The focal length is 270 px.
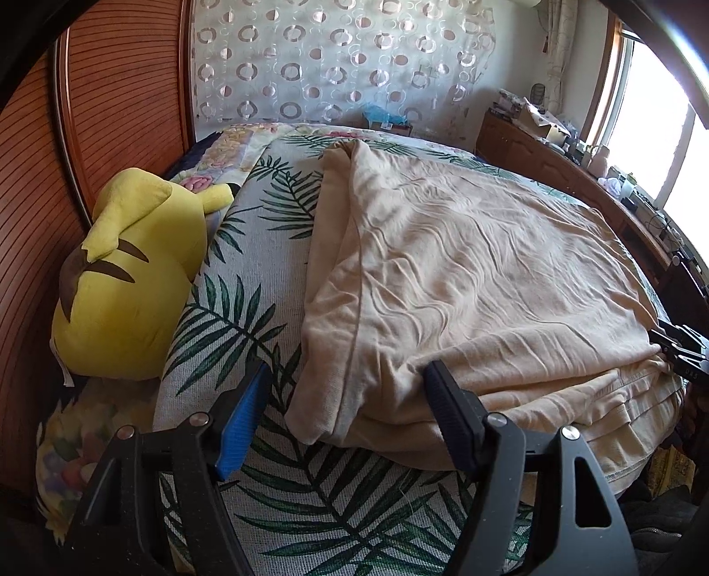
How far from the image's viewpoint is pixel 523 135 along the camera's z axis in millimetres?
1368

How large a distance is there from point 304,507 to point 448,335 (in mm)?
103

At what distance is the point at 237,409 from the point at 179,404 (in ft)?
0.163

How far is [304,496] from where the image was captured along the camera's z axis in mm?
87

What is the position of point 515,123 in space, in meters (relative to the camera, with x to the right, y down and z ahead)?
(1.234, -1.277, 1.425)

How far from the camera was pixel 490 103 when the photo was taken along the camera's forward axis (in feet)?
5.254

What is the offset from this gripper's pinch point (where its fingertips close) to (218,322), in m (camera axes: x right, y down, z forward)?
(-0.069, -0.021, 0.005)

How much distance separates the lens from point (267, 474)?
0.091 meters

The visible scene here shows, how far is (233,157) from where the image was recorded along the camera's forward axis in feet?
2.629

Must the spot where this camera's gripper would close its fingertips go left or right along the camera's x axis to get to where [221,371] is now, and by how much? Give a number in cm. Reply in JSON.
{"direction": "left", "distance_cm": 6.0}

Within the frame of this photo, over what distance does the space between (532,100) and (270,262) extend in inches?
104.63

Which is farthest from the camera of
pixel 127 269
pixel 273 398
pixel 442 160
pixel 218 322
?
pixel 442 160

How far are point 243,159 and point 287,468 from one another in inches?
38.19

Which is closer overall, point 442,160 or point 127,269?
point 127,269

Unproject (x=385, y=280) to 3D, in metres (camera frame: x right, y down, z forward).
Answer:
(0.019, -0.009, 0.137)

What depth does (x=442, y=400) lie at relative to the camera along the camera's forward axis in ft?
0.294

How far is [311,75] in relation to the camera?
1441 mm

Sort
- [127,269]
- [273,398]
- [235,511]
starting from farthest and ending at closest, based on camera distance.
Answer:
[127,269] > [273,398] > [235,511]

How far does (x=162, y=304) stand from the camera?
1.000 feet

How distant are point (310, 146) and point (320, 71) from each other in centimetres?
177.7

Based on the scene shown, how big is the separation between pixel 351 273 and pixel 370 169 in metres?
0.140

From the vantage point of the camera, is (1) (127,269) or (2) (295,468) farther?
(1) (127,269)

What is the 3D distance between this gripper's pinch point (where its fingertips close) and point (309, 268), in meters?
0.066

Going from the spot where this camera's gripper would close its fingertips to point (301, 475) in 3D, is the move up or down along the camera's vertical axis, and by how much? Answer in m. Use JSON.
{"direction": "down", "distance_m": 0.037}

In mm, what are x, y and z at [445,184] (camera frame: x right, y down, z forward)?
(105, -121, 263)

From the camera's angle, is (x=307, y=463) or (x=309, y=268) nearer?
(x=307, y=463)

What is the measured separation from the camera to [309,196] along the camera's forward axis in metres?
0.226
